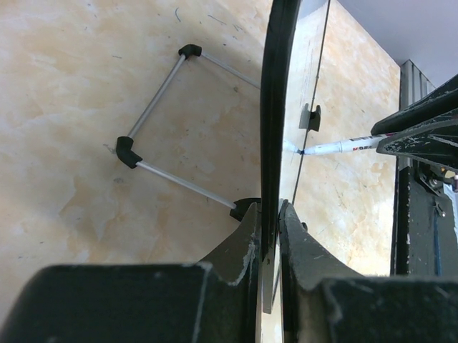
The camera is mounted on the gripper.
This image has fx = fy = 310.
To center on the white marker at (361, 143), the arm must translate right.
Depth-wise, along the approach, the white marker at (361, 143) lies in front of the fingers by 9 cm.
